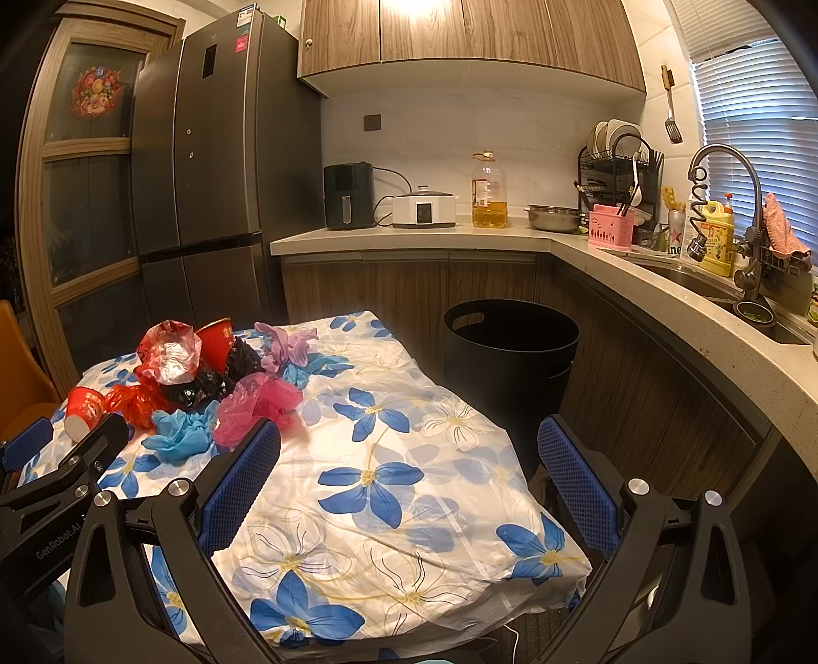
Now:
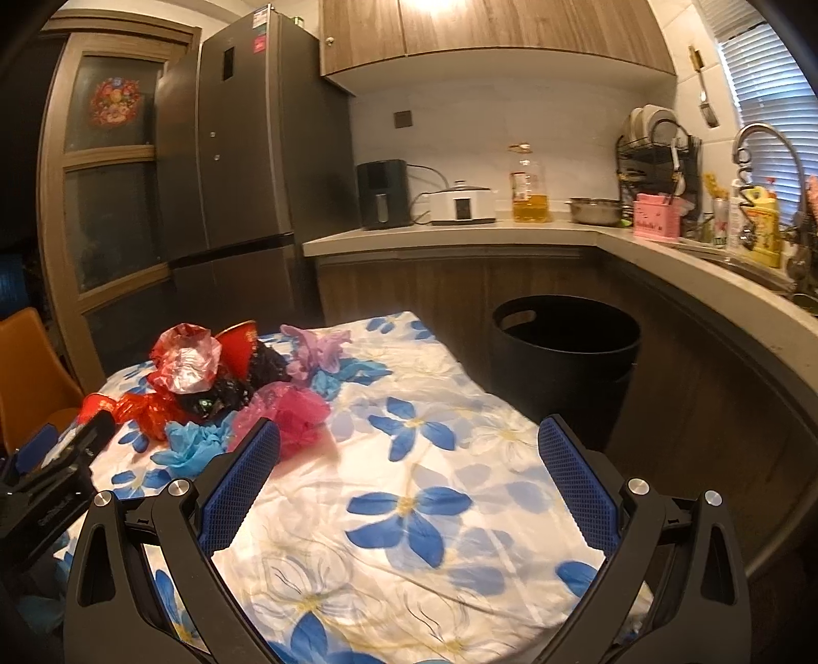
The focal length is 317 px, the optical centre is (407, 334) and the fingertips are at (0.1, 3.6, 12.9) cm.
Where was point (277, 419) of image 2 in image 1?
[257, 406]
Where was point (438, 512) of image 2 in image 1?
[395, 482]
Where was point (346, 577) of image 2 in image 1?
[320, 539]
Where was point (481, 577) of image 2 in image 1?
[434, 536]
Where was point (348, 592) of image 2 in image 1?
[323, 551]
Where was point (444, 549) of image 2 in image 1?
[401, 513]
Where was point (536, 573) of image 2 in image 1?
[479, 534]
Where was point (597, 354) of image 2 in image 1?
[538, 353]
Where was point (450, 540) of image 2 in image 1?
[406, 505]
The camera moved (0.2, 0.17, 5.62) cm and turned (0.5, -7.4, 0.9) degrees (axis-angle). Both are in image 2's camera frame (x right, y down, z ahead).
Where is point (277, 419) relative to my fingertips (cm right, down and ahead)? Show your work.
Same point in image 1: (257, 406)
Lens distortion: too large to triangulate
Depth ~ 26.7 cm
Right of the camera ~ -11.9 cm
Down from the camera ~ 7.9 cm
From the fingertips = (right, down, depth) - fingertips = (-11.9, 7.9, 26.7) - (0.1, 3.6, 12.9) = (-12.0, 4.3, 13.8) cm
If I closed now, would that point be between the fingertips? no
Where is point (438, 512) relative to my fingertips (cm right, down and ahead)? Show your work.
Same point in image 1: (395, 482)
Lens distortion: too large to triangulate
Depth ~ 23.8 cm
Right of the camera ~ 2.6 cm
Down from the camera ~ 15.2 cm
From the fingertips = (right, down, depth) - fingertips = (2.6, 15.2, 23.8) - (0.1, 3.6, 12.9) = (2.5, 11.6, 10.9) cm
If I closed now, would that point be between the fingertips? no
